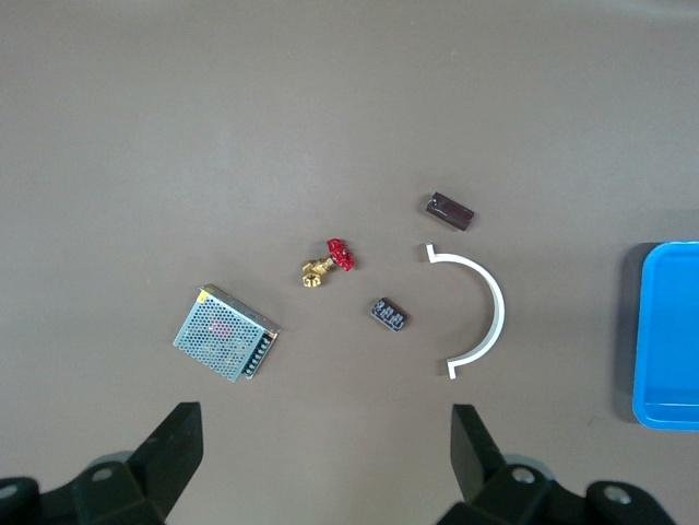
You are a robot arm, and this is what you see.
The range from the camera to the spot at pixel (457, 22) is 57.3 centimeters.
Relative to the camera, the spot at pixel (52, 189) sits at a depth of 65.3 centimeters.
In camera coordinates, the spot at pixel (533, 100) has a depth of 57.7 centimeters.
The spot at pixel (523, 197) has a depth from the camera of 59.4 centimeters.
